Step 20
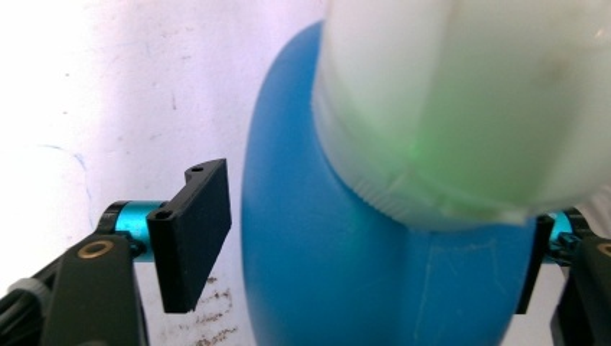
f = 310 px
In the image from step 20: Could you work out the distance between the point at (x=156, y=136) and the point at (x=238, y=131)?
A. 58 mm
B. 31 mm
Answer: A.
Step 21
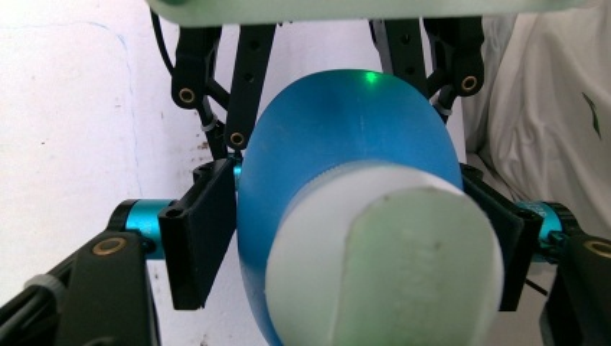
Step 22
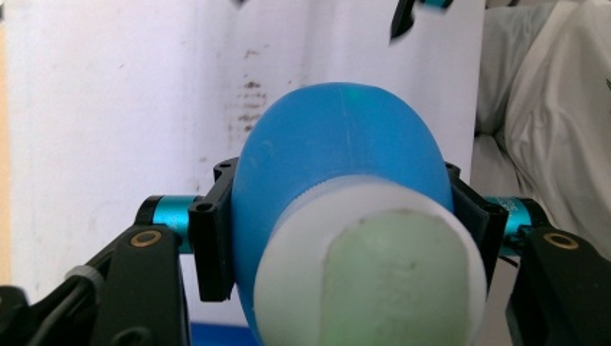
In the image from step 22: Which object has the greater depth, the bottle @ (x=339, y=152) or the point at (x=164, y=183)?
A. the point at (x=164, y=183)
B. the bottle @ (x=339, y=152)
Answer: A.
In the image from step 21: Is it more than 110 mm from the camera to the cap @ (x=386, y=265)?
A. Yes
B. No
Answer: B.
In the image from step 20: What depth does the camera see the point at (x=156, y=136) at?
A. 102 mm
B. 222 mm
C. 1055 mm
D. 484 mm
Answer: B.
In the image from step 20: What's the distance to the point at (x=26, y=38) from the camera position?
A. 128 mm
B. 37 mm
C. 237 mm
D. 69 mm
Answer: C.
